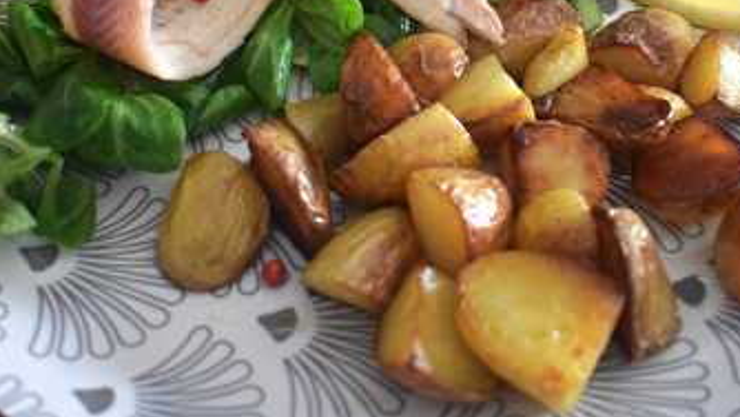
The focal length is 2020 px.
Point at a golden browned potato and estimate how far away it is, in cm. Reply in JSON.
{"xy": [539, 322], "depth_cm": 48.7}
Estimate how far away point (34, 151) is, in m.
0.527
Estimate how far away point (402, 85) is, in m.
0.546
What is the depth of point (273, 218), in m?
0.536
